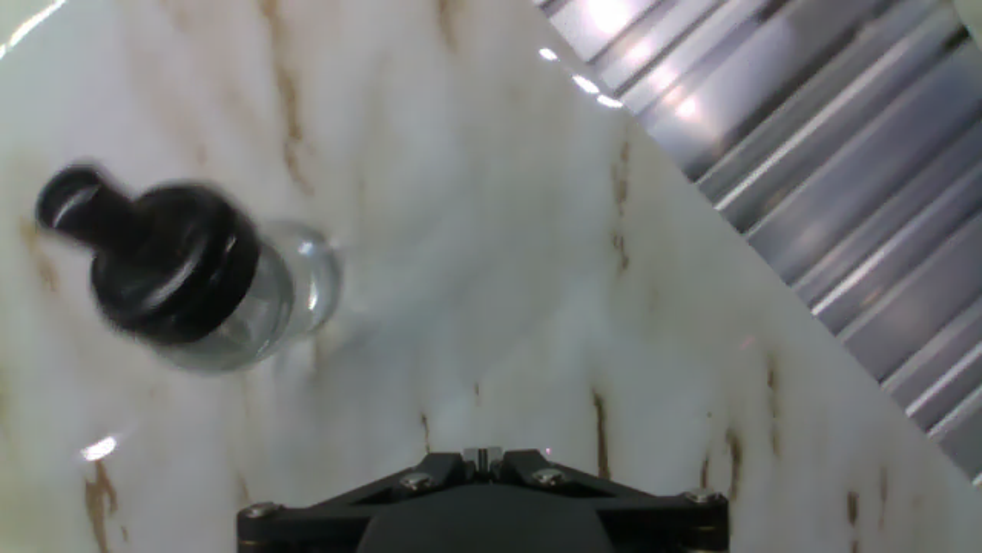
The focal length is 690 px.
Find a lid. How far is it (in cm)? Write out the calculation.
Pixel: (172, 240)
Endpoints: (130, 330), (155, 188)
Size in the image = √((155 - 130)² + (330 - 188)²) = 144 px
Real size ≈ 5.4 cm
Distance = focal length × real size / size in the image = 690 × 5.4 / 144 = 25.9 cm
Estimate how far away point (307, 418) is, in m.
0.38
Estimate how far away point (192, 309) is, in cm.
26.0
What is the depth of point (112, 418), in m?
0.38
